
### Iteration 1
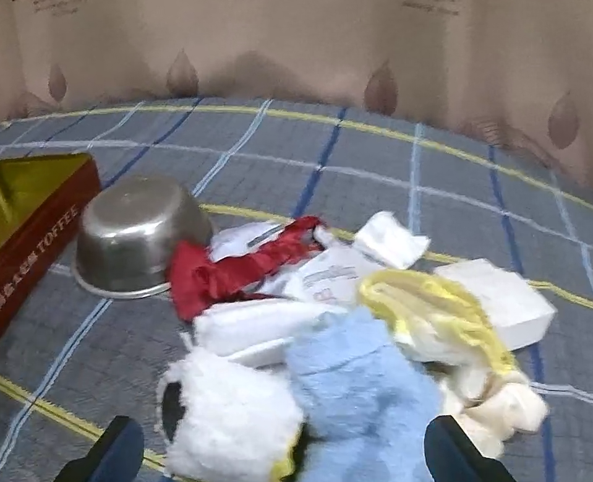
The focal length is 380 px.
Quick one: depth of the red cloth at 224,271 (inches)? about 8.4in
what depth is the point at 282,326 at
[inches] about 7.0in
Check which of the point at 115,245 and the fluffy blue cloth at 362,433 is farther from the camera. the point at 115,245
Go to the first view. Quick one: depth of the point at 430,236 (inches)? about 12.9in
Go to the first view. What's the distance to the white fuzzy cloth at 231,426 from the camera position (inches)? about 5.4in

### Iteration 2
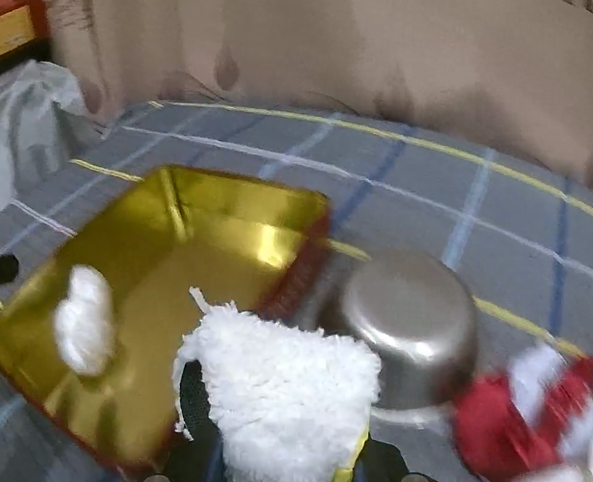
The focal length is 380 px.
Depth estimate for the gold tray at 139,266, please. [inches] about 12.2in
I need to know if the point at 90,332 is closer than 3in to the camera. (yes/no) no

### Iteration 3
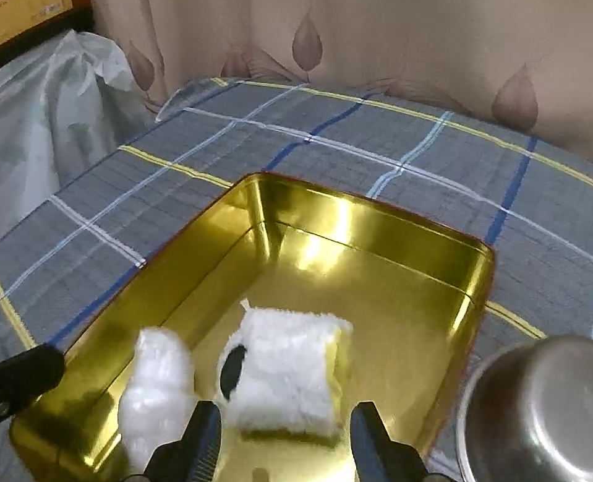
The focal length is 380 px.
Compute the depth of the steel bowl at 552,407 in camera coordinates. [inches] about 5.3in

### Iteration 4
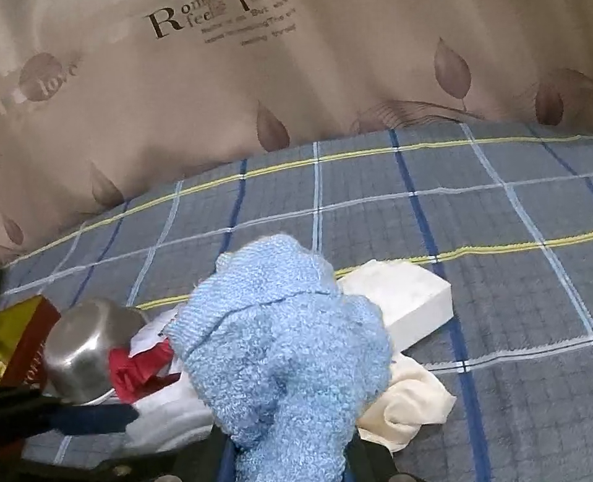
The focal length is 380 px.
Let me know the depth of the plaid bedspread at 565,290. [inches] about 9.3in
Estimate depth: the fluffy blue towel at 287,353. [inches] about 3.9in
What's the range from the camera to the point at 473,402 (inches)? about 7.6in

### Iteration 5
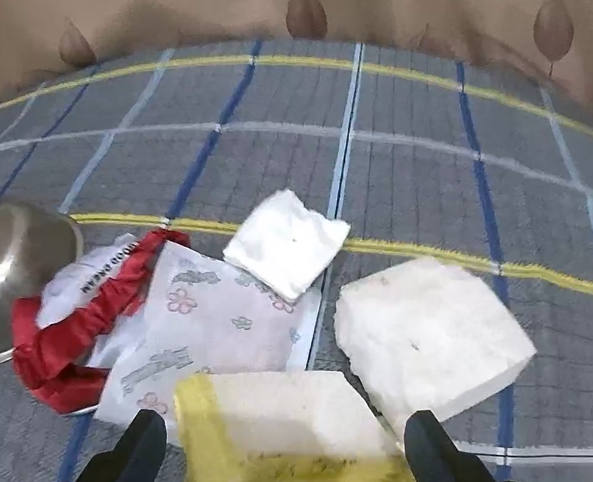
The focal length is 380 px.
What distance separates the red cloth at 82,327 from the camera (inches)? about 6.1in
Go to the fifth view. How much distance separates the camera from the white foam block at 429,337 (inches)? about 5.8in
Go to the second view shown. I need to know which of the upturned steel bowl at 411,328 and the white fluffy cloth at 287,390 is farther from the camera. the upturned steel bowl
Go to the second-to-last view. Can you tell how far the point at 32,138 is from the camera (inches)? about 19.9in
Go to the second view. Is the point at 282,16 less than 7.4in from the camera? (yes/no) no
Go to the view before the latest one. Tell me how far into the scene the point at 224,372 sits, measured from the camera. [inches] about 3.9in
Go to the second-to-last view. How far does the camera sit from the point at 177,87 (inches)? about 19.2in
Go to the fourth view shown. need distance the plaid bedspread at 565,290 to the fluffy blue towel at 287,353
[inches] about 9.9in
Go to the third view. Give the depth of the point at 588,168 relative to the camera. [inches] about 12.6in
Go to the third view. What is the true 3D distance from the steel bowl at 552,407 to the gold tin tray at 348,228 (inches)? about 6.8in
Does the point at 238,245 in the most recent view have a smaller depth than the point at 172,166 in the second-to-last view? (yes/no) yes
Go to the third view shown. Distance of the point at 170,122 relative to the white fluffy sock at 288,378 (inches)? about 16.7in
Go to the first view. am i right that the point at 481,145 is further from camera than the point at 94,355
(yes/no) yes
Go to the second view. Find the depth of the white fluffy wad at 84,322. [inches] about 8.6in
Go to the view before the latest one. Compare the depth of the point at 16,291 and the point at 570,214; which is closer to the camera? the point at 570,214
